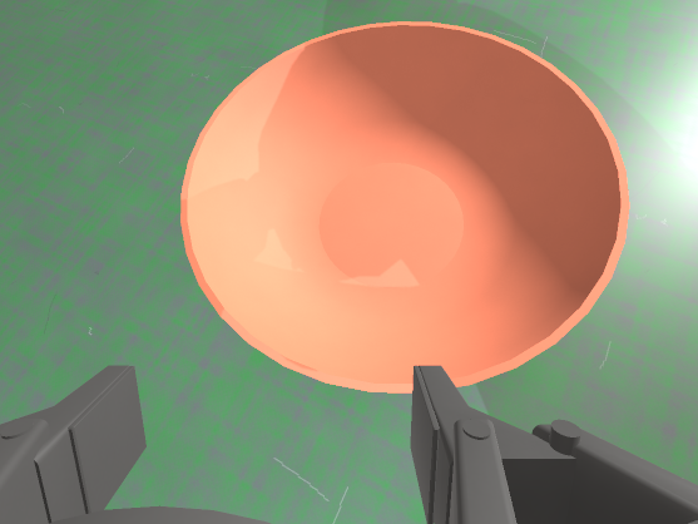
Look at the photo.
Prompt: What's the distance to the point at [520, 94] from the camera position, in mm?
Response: roughly 202 mm

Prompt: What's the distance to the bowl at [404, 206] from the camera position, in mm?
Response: roughly 221 mm

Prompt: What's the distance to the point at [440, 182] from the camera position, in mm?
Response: roughly 225 mm

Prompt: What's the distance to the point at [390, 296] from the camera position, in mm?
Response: roughly 200 mm

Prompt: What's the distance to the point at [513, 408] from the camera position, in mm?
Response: roughly 179 mm

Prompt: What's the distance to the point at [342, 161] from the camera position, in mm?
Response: roughly 235 mm

